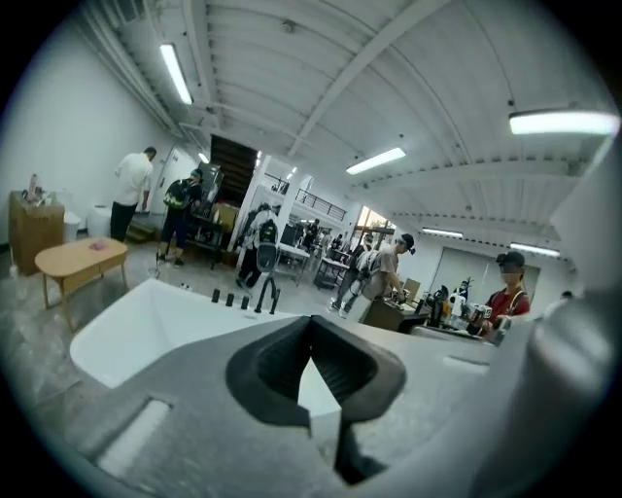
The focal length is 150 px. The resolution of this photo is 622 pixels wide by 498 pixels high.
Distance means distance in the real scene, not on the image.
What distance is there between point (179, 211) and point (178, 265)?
0.91 meters

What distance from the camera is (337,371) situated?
0.241 ft

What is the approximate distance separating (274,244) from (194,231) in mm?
1861

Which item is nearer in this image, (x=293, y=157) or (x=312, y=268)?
(x=293, y=157)

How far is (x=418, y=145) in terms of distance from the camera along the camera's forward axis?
1.64 m

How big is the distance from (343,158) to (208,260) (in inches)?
138.48

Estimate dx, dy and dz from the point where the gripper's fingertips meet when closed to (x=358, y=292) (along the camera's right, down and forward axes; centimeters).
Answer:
(60.6, 55.0, 173.9)

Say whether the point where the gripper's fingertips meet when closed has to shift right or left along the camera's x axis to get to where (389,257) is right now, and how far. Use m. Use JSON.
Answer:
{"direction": "right", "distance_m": 0.914}

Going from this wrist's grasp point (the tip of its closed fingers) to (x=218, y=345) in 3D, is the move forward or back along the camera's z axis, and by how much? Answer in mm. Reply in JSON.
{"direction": "back", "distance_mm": 51}

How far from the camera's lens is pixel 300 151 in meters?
2.89

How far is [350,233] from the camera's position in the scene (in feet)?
13.52

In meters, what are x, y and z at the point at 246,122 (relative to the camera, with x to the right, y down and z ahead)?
(-1.292, -2.475, 2.255)

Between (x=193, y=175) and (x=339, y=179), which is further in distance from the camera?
(x=339, y=179)

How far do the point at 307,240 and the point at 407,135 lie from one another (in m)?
3.21

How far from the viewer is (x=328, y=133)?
84.28 inches

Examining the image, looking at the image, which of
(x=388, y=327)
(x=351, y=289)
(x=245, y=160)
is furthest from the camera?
(x=245, y=160)

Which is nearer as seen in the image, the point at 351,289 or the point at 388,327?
the point at 388,327

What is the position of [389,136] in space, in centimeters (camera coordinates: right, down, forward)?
(115.5, -164.2, 174.0)

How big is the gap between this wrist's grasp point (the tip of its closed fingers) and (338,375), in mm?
47

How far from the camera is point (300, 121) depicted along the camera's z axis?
1961mm

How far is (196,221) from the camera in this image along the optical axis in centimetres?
231.6

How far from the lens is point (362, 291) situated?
1.81 metres

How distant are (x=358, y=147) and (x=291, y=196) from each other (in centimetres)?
173.9

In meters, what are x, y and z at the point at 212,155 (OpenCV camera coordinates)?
(-2.619, -2.422, 3.079)

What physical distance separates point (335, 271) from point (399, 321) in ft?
9.09

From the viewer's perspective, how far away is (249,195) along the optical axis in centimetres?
320.1

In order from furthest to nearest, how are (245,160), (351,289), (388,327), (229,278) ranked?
(245,160)
(229,278)
(351,289)
(388,327)
